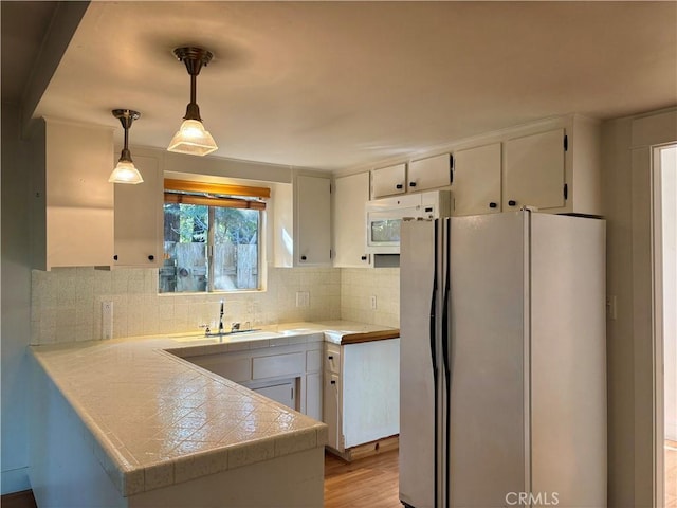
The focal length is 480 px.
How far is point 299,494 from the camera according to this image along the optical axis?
1.47 metres

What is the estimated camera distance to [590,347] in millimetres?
2457

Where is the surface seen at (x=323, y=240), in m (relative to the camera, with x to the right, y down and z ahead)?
(-0.13, -0.11, 4.11)

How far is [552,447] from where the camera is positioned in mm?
2256

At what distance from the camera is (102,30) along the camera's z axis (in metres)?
1.52

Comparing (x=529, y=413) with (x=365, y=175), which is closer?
(x=529, y=413)

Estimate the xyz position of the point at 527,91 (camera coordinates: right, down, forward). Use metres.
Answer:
(0.84, -0.72, 2.12)

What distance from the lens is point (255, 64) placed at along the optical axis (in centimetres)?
179

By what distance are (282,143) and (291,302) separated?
1596mm

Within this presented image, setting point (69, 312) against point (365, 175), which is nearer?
point (69, 312)

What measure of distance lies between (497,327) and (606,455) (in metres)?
1.01

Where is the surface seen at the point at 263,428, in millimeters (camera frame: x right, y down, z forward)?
(-226, 527, 1446)

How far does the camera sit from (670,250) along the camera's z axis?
416 centimetres

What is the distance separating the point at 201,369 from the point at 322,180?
90.5 inches

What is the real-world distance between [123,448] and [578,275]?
2.14 m

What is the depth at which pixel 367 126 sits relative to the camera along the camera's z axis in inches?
106

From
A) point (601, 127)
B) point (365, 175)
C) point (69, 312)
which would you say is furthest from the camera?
point (365, 175)

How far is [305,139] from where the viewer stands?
299 centimetres

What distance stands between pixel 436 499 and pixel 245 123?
89.9 inches

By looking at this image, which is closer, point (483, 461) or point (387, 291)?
point (483, 461)

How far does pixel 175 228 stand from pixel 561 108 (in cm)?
280

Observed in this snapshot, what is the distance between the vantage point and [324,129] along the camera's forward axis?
276 cm

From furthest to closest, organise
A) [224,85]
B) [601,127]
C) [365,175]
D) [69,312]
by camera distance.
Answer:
1. [365,175]
2. [69,312]
3. [601,127]
4. [224,85]
